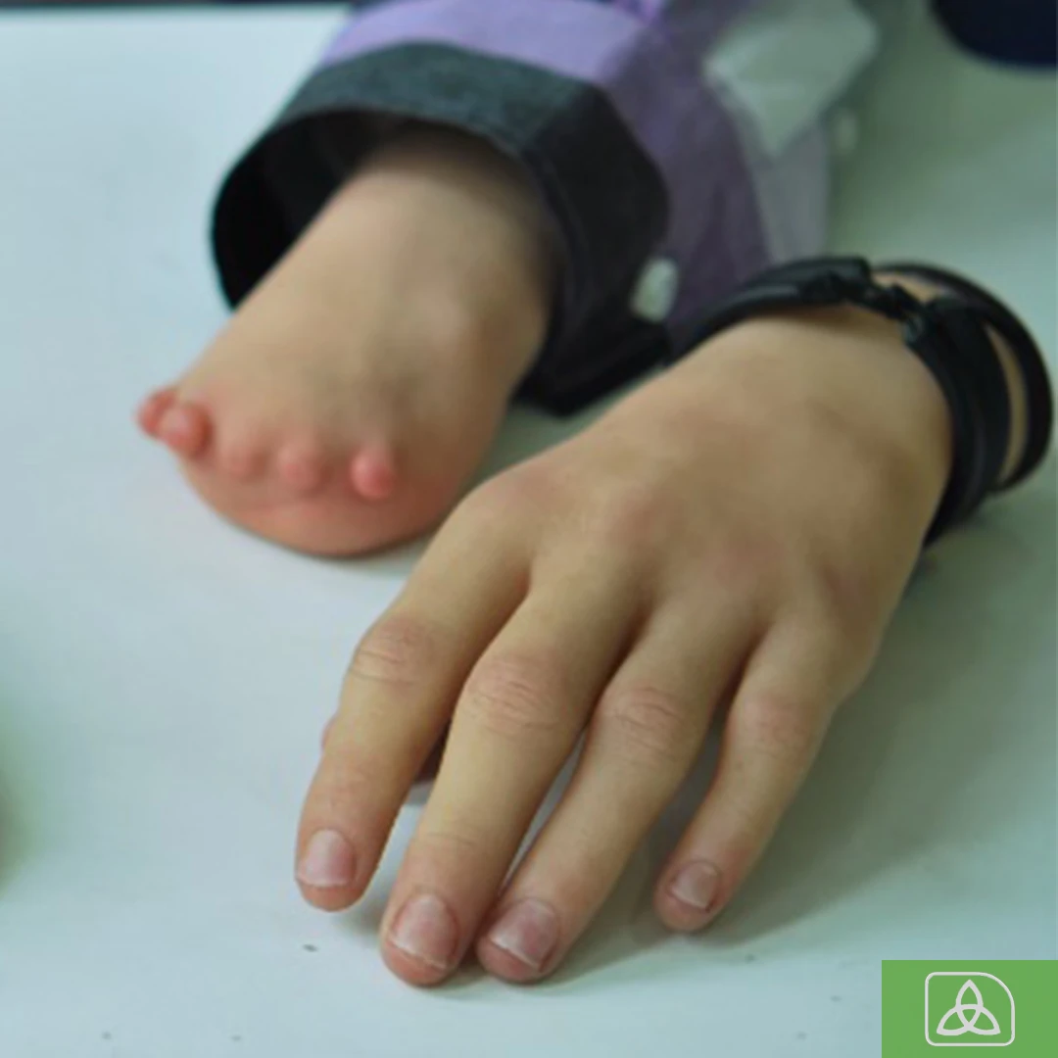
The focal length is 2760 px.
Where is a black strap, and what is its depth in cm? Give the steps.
Pixel: (936, 346)
Opposite edges: (790, 264), (1046, 445)
Size in pixels = √((1046 − 790)² + (445 − 264)²) = 314 px
Real size ≈ 5.6 cm
Distance from the camera = focal length × real size ÷ size in pixels = 2760 × 5.6 ÷ 314 = 49.2 cm
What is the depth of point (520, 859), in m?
0.407
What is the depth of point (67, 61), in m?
0.656
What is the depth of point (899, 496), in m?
0.465
